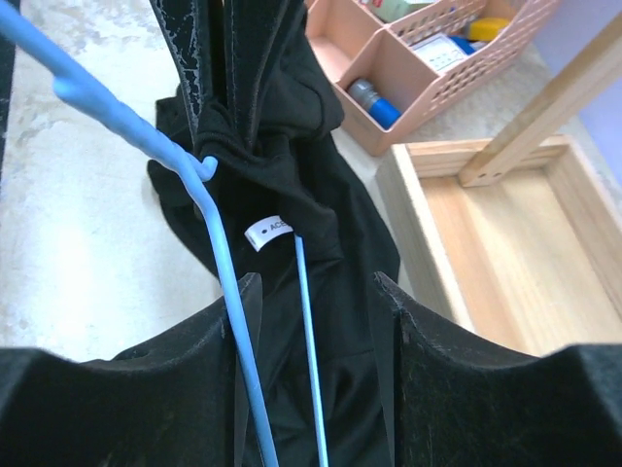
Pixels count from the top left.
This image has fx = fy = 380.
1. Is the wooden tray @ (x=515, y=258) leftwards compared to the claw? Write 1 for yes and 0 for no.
0
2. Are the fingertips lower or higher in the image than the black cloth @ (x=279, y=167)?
lower
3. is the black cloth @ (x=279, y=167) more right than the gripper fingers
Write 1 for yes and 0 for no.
0
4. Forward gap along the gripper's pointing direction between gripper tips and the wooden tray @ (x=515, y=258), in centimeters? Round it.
16
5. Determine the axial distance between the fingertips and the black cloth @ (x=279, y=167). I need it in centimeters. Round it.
2
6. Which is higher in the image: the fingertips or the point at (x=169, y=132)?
the point at (x=169, y=132)
